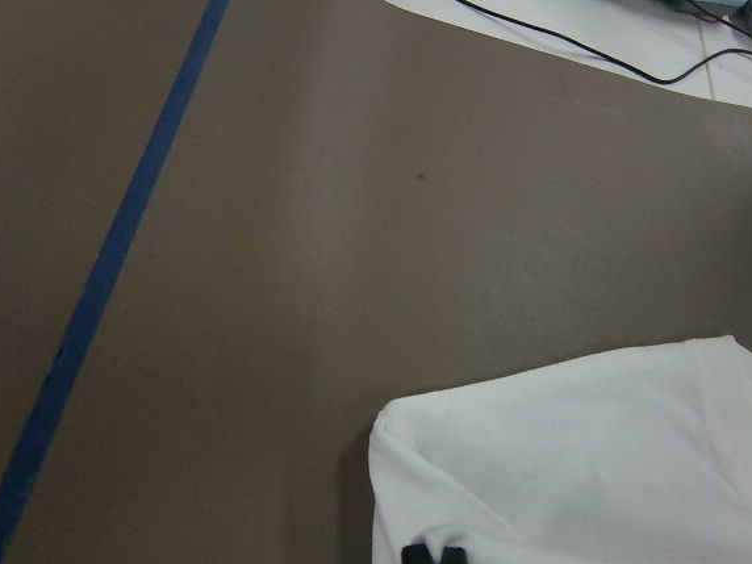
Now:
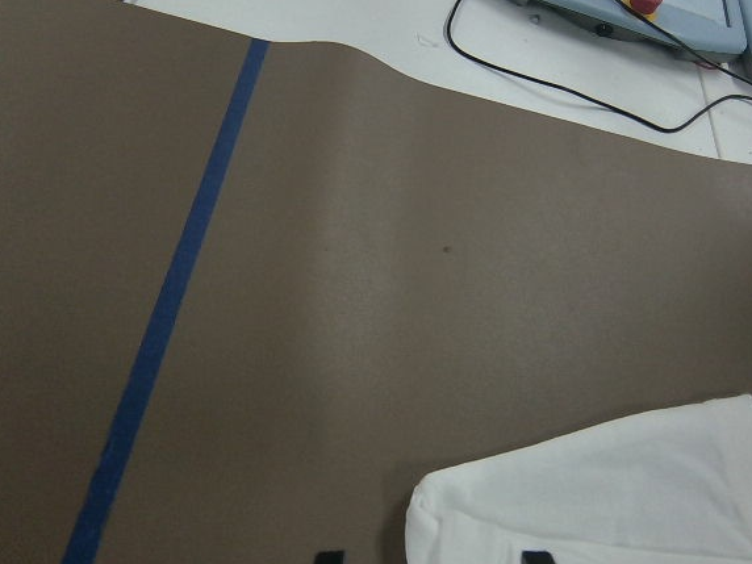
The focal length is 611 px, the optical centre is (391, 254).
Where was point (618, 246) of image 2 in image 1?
[603, 183]
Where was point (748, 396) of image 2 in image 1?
[729, 337]
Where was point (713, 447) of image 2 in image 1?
[691, 385]
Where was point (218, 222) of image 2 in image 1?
[183, 141]
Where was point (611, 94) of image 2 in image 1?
[607, 42]
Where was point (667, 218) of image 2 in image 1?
[655, 158]
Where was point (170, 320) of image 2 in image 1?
[127, 236]
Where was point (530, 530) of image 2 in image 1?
[499, 460]
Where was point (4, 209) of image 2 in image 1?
out of view
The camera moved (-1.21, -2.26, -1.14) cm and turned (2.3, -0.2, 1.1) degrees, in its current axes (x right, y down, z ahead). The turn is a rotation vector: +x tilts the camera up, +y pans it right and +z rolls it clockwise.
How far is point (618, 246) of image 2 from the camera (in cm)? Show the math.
Same point in image 1: (603, 183)
Lens distortion: small
With the camera's turn undone = (603, 183) rotated by (-2.3, 0.2, -1.1) degrees = (603, 204)
Parallax in y = 204 - 246 = -42 px
Pixels from centre = 204 - 254 = -50 px
Depth = (focal length * move down - pixels from centre * move ahead) / parallax = (611 * (-2.26) - (-50) * (-1.14)) / (-42) = (-1380.86 - 57) / (-42) = -1437.86 / (-42) = 34.2 cm
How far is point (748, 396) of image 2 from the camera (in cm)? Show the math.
Same point in image 1: (729, 337)
Lens distortion: small
With the camera's turn undone = (729, 337) rotated by (-2.3, 0.2, -1.1) degrees = (736, 356)
Parallax in y = 356 - 396 = -40 px
Pixels from centre = 356 - 254 = 102 px
Depth = (focal length * move down - pixels from centre * move ahead) / parallax = (611 * (-2.26) - 102 * (-1.14)) / (-40) = (-1380.86 - (-116.28)) / (-40) = -1264.58 / (-40) = 31.6 cm
